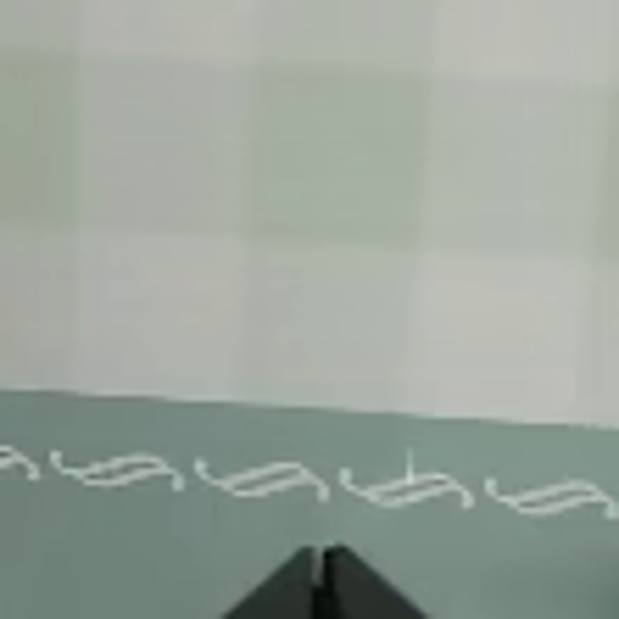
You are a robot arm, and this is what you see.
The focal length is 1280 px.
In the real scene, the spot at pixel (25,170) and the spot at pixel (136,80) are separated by 3.5 centimeters, point to point.
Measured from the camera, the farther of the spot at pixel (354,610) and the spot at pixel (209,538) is the spot at pixel (209,538).
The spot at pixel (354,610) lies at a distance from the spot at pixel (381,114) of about 17.0 centimeters.
